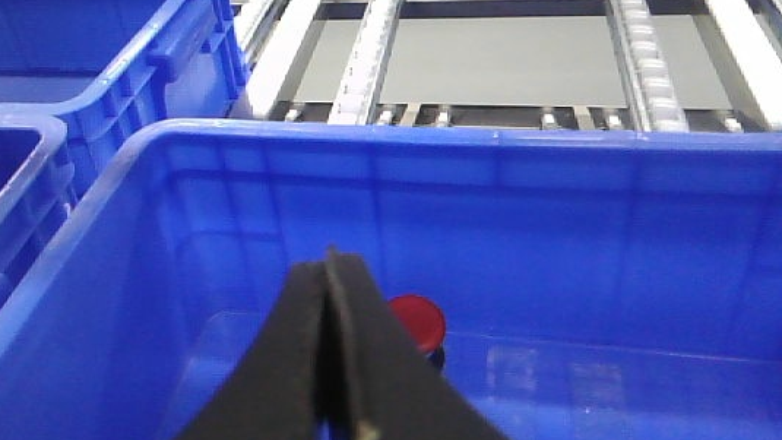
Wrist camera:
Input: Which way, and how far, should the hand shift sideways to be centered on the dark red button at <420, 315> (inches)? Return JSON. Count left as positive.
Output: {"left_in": -2.2}
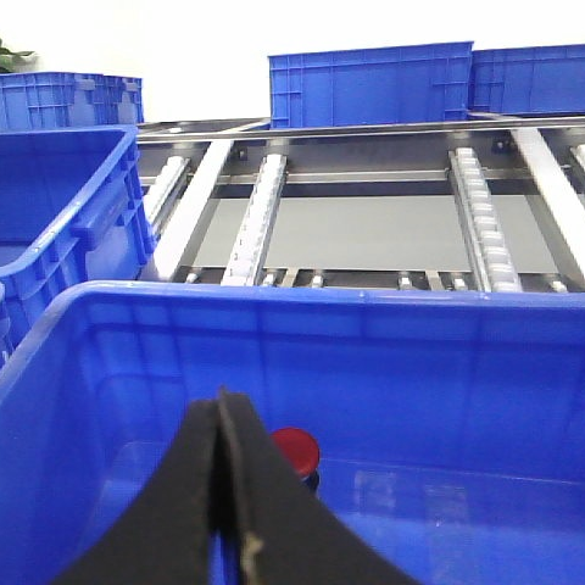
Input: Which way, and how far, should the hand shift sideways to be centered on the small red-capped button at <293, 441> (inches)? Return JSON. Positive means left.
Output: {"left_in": -2.1}
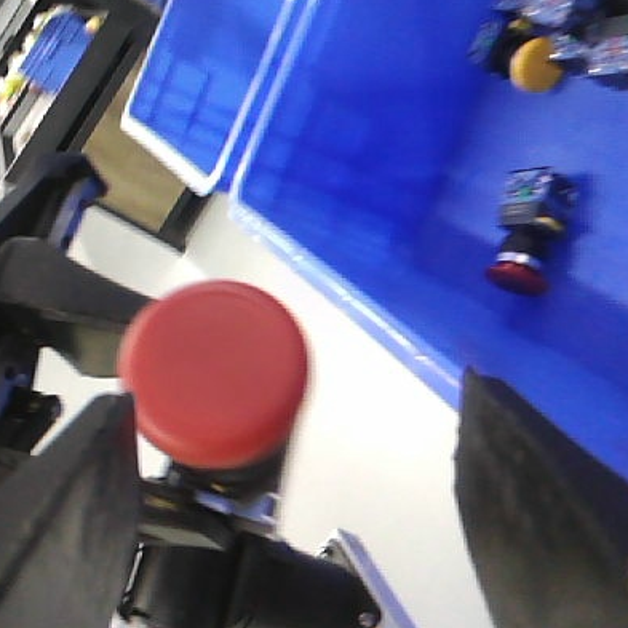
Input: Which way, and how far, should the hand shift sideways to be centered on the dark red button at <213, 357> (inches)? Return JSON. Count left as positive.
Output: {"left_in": 0.7}
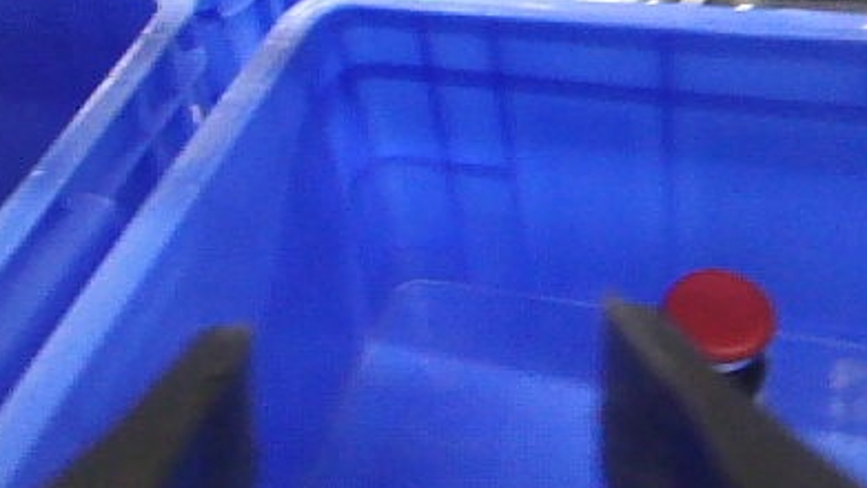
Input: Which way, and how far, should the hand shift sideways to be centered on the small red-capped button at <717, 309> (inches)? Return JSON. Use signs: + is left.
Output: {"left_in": -4.2}
